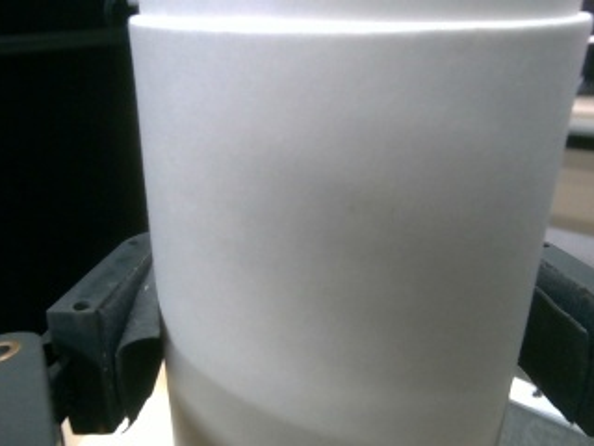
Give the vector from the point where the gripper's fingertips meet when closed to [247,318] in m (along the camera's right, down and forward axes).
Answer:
(-0.014, 0.007, -0.056)

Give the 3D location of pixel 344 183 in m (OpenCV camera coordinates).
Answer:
(0.005, -0.005, 0.047)

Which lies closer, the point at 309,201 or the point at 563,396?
the point at 309,201

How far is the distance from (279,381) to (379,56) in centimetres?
4.5

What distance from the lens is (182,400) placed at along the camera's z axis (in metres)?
0.071

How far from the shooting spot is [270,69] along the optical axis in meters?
0.044

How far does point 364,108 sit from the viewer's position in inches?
1.73

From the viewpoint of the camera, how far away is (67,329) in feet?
0.212

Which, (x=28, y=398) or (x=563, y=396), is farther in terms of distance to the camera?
(x=563, y=396)

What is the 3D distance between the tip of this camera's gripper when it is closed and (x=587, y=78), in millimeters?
2030

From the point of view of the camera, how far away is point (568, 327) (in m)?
0.072

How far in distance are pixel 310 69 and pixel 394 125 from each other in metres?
0.011

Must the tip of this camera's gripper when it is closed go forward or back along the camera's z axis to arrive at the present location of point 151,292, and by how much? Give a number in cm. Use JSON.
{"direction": "back", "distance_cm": 3.4}

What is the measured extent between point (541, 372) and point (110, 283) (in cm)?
8.4

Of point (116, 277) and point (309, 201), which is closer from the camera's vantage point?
point (309, 201)

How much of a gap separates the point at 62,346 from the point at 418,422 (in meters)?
0.058

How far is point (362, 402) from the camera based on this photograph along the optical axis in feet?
0.191

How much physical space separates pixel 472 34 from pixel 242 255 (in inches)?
1.45

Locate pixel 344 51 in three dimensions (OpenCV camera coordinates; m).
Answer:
(0.005, -0.018, 0.042)

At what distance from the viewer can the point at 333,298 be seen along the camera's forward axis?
5.2cm

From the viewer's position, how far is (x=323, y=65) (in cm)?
4.2

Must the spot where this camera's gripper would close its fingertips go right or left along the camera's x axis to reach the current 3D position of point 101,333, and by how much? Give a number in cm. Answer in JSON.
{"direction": "left", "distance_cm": 3.9}

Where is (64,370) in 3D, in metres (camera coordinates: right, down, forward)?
(-0.038, 0.024, 0.065)

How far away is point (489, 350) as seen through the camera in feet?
0.201

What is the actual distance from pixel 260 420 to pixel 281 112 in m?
0.046
